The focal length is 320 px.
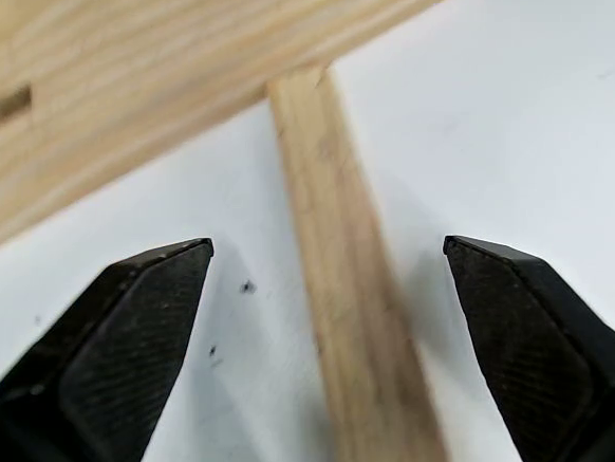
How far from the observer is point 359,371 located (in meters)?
0.084

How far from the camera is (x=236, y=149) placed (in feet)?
0.435

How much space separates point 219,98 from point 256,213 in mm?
54

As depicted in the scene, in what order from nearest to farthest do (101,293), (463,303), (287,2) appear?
1. (101,293)
2. (463,303)
3. (287,2)

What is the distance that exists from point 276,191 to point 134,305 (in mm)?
69

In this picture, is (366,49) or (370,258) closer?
(370,258)

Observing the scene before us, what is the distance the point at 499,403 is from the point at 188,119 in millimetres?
141

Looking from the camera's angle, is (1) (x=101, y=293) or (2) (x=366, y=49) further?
(2) (x=366, y=49)

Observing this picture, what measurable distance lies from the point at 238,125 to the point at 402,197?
0.245 ft

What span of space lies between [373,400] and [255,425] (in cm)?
3.6

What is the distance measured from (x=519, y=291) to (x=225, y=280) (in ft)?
0.281

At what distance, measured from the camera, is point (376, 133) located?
12.3cm

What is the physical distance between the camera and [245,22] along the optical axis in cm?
13.2

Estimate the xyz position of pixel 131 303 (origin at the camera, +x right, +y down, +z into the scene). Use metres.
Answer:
(-0.033, 0.014, 0.062)

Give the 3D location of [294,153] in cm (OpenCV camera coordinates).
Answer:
(-0.4, -2.6, 11.0)

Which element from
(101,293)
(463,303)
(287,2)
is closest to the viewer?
(101,293)

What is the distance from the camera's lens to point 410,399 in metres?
0.083

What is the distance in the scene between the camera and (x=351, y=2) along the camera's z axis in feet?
0.443

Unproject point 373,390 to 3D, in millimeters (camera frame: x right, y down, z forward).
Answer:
(17, 41, 82)

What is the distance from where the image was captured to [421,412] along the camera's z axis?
83mm

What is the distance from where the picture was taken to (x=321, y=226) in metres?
0.098

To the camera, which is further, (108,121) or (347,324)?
(108,121)

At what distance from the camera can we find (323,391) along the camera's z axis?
0.298 ft
